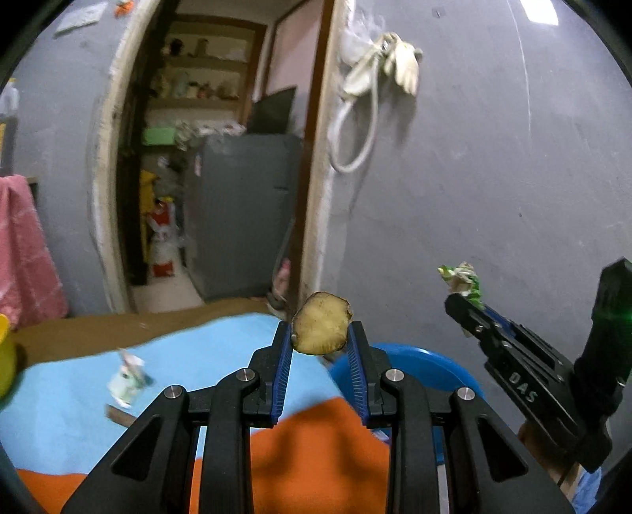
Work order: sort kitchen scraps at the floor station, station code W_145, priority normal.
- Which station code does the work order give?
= W_145
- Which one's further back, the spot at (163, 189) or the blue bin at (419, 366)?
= spot at (163, 189)
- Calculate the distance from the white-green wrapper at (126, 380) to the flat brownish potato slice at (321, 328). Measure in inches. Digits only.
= 8.9
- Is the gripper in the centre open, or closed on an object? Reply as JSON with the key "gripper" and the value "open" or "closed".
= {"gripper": "closed"}
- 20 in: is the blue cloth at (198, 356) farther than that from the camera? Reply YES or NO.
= NO.
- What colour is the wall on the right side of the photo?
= Grey
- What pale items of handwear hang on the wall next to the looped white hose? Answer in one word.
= Gloves
